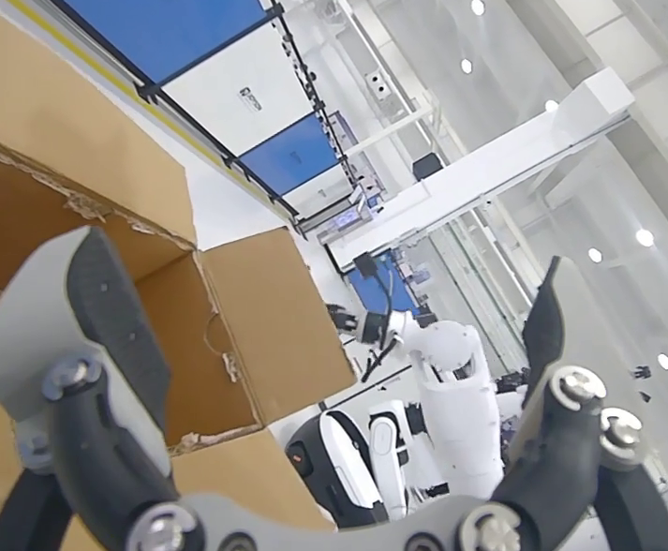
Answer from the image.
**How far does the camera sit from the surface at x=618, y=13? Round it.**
426 centimeters

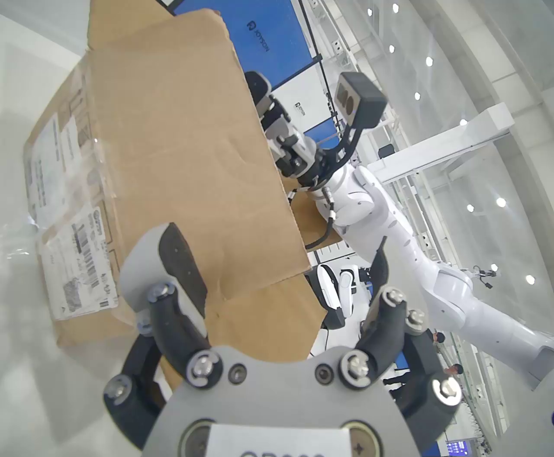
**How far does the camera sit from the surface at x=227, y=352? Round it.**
6 centimeters

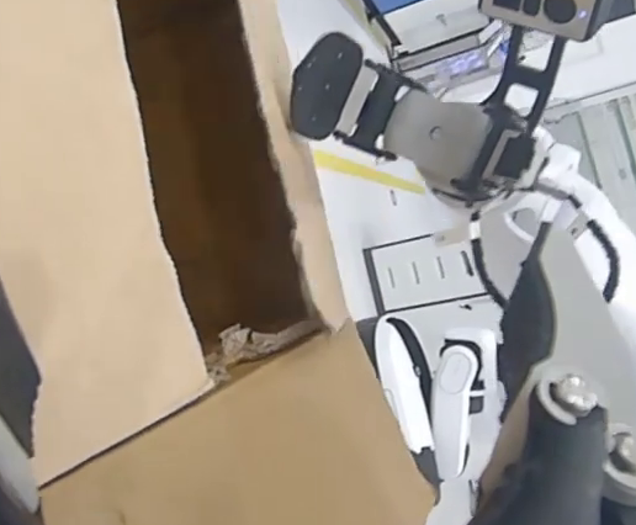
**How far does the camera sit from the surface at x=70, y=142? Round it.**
17 centimeters

